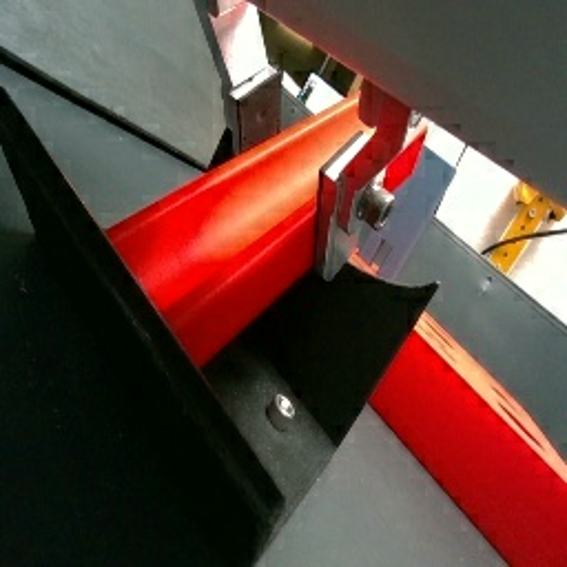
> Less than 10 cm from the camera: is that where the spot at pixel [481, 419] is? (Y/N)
N.
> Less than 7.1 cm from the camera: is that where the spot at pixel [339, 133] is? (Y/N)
N.
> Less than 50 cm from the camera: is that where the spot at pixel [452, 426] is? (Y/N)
Y.
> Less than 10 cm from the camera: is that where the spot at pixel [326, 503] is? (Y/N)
N.
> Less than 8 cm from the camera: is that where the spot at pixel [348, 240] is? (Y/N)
N.
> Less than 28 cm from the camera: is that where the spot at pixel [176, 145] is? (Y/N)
N.
